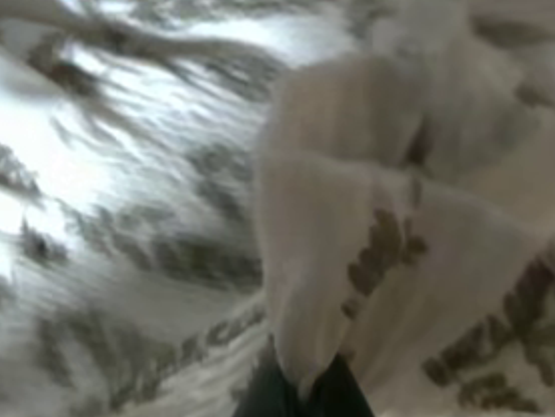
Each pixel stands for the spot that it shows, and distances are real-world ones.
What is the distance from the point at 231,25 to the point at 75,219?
3.32 inches

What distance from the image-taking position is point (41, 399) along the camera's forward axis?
221mm

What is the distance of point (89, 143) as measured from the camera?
21.0 centimetres

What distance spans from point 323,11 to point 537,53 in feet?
0.238

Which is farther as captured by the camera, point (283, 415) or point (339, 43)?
point (339, 43)

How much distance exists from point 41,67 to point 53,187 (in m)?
0.042

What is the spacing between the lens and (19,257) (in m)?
0.223

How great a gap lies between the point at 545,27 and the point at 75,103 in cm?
15.6

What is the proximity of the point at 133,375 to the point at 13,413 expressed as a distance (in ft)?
0.138

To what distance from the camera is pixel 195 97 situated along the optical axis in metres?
0.217

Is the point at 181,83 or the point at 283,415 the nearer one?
the point at 283,415

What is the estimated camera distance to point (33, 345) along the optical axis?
0.223 m

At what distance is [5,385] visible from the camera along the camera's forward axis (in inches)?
8.76

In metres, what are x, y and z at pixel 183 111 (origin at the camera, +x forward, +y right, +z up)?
(0.216, -0.031, 0.033)

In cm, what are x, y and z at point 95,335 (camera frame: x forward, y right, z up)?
(22.1, -6.0, -4.2)

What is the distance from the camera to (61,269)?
0.730ft

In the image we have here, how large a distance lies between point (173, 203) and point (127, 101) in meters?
0.037

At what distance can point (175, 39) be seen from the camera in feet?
0.739

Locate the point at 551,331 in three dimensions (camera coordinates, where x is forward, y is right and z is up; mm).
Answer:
(162, 69, -31)

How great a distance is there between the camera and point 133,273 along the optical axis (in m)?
0.220
